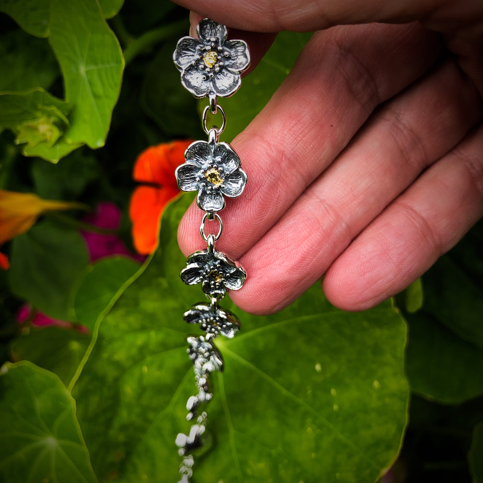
Operator: what depth is the flower charm located at [211, 61] at
Use a full sentence.
Robot: The flower charm located at [211, 61] appears at a camera distance of 138 mm.
Operator: Which of the spot at [421, 242] and the orange flower located at [155, 192] is at the greater distance from the camera? Use a full sentence.
Robot: Between the spot at [421, 242] and the orange flower located at [155, 192], the object deeper in the scene is the orange flower located at [155, 192].
Operator: Of the spot at [406, 75] and the spot at [433, 336], which one is farther from the camera? Use a full sentence.
Robot: Of the spot at [433, 336] and the spot at [406, 75], the more remote from the camera is the spot at [433, 336].
Operator: Would you say the spot at [90, 7] sits under 340 mm away from the camera? (yes/no)
Robot: yes
